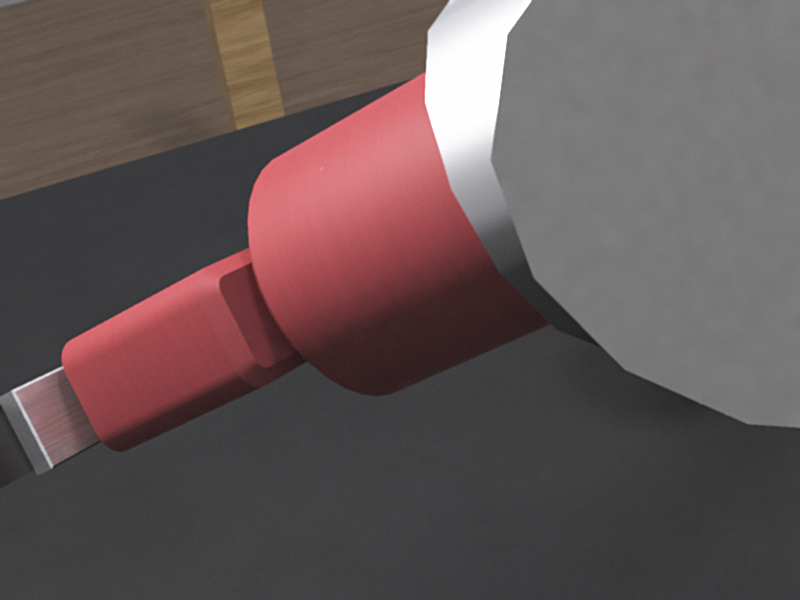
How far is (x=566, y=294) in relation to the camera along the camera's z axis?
307mm

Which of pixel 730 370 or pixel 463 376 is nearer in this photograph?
pixel 730 370

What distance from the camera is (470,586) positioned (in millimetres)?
599

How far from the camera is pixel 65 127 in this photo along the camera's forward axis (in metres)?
2.531

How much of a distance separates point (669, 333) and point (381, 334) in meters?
0.081

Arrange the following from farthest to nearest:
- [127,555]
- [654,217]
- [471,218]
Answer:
[127,555] → [471,218] → [654,217]

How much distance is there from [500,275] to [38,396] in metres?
0.115

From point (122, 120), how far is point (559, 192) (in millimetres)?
2282

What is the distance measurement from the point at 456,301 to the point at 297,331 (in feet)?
0.130

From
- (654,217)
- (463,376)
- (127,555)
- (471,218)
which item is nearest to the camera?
(654,217)

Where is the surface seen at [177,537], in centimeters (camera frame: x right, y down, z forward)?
(-8.4, 9.0, 64.6)

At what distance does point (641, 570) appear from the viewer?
59.3cm

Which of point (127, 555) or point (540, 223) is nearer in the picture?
point (540, 223)

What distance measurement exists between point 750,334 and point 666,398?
37.9 cm

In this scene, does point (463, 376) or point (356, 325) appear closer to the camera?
point (356, 325)

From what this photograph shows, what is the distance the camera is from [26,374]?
2.499 feet

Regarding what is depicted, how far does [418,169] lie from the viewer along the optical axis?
34.9 cm

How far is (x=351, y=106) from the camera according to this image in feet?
3.121

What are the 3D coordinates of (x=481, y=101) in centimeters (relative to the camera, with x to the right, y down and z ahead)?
(1.6, -3.8, 32.7)

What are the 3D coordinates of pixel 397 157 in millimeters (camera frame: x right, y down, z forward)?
(-1, -30, 354)

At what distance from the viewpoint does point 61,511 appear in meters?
0.671

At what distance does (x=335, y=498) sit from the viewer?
25.69 inches

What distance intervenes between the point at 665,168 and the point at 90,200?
647 millimetres
